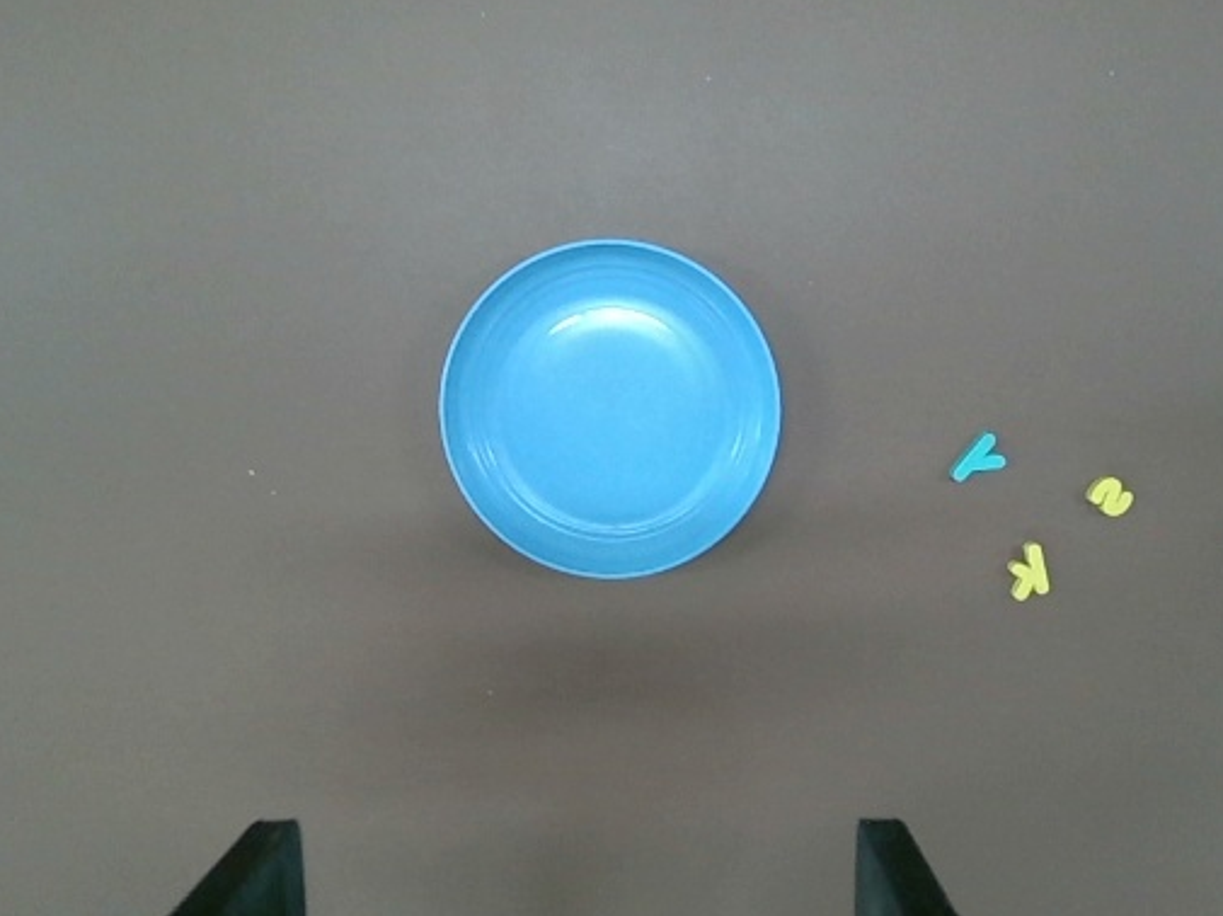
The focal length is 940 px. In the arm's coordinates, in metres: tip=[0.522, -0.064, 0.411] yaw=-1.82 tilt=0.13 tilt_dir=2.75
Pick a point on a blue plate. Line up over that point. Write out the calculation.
Blue plate: at (613, 408)
Going straight down, the gripper lands at: (636, 441)
Offset right in the image ≈ -0.013 m
Offset up in the image ≈ 0.020 m
Image right, in the arm's axes = (cos(yaw), sin(yaw)) = (cos(-1.82), sin(-1.82)) = (-0.247, -0.969)
Image up, in the arm's axes = (-sin(yaw), cos(yaw)) = (0.969, -0.247)
Move = offset right × image right + offset up × image up = -0.013 × (-0.247, -0.969) + 0.020 × (0.969, -0.247) = (0.023, 0.008) m
Target = tip + move = (0.522, -0.064) + (0.023, 0.008) = (0.545, -0.056) m
Length of the move = √(0.023² + 0.008²) = 0.024 m
Lined up before moving (within 0.02 m)? 0.024 ≥ 0.02, so no
